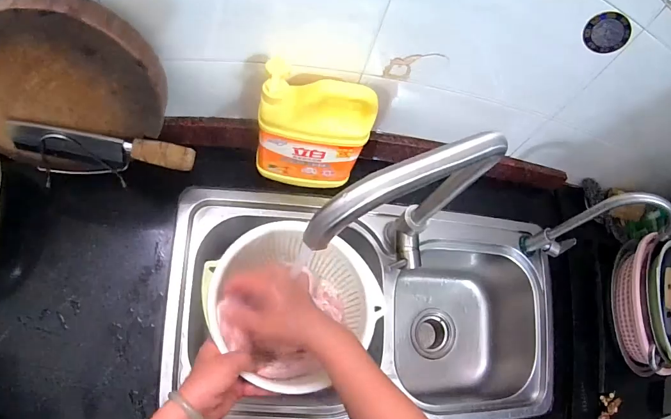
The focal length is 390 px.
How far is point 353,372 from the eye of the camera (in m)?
0.360

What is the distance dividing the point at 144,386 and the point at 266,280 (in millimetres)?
271

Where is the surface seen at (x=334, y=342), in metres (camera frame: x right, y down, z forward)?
(0.001, 0.131, 0.375)

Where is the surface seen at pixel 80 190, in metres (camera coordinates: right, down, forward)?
(-0.419, -0.044, 0.556)

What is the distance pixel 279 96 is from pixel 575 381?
724 millimetres

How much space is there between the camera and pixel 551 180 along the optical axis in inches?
29.13

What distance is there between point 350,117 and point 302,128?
2.45 inches

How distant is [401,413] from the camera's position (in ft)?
1.110

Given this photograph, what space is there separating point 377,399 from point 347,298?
0.624 ft

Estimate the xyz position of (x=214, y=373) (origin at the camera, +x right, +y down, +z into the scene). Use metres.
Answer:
(-0.122, 0.168, 0.364)

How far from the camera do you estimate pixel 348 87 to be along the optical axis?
18.25 inches

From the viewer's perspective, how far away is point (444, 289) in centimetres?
82.6

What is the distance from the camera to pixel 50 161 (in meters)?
0.505

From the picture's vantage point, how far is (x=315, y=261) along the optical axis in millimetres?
546

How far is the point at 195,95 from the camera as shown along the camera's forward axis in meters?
0.547

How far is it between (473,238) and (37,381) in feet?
2.586

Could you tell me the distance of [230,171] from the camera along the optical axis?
2.044 ft

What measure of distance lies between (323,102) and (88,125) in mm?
322
